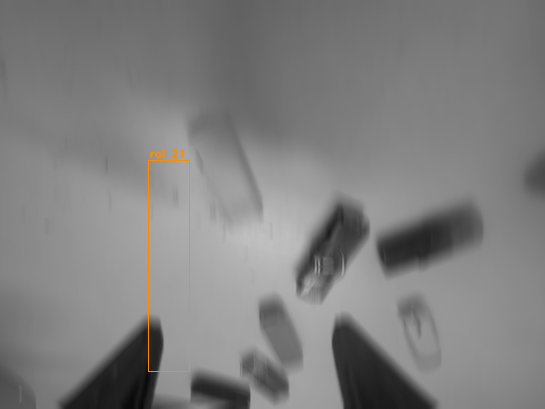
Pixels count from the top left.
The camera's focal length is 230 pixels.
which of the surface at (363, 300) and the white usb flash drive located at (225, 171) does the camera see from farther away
The surface at (363, 300).
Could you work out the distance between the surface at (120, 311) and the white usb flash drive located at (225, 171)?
4.9 inches.
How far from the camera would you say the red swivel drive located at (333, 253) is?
5.2 inches.
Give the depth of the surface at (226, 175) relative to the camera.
4.5 inches.
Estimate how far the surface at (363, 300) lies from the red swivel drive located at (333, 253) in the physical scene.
2.2 inches.
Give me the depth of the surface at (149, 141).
4.2 inches.
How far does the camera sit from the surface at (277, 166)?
4.6 inches.
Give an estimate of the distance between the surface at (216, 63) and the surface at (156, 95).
1.2 inches.
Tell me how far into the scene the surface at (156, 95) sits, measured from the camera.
3.9 inches.
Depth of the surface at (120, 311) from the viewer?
5.9 inches.
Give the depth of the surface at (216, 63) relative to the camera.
3.8 inches.
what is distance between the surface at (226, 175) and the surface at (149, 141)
1.6 inches.
